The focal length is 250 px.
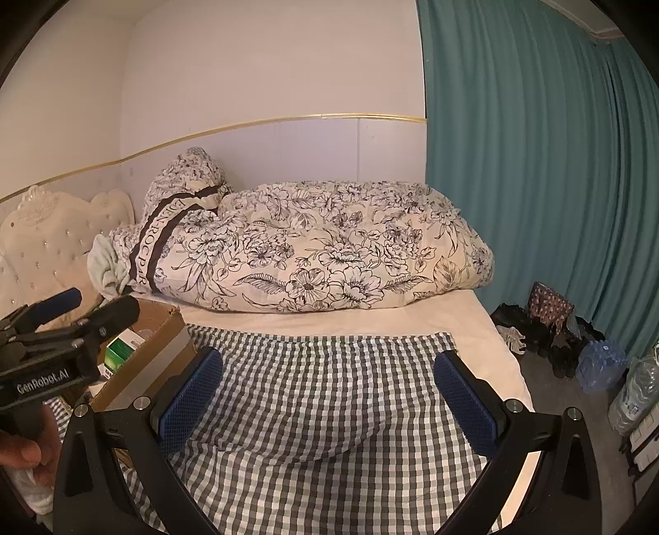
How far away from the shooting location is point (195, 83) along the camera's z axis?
1044 millimetres

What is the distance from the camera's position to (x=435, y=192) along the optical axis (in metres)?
0.900

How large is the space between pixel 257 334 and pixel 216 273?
0.196m

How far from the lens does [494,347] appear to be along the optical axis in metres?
0.457

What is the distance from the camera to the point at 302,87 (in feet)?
3.359

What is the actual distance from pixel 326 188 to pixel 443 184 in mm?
717

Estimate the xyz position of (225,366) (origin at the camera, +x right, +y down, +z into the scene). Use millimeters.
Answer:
(-210, 182, 467)

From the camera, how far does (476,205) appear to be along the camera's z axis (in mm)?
1185

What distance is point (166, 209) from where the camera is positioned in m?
0.676

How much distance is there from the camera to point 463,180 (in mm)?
1145

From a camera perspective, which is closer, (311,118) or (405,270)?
(405,270)

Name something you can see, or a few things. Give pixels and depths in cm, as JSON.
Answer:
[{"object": "green-and-white package", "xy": [120, 350], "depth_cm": 30.2}]

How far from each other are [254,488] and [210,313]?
497 mm

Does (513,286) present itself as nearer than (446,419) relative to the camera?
No

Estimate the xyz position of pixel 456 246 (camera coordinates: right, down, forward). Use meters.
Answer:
(0.367, -0.087, 0.666)

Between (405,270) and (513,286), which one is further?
(513,286)

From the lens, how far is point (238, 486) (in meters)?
0.249

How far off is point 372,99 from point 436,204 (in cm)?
67.4
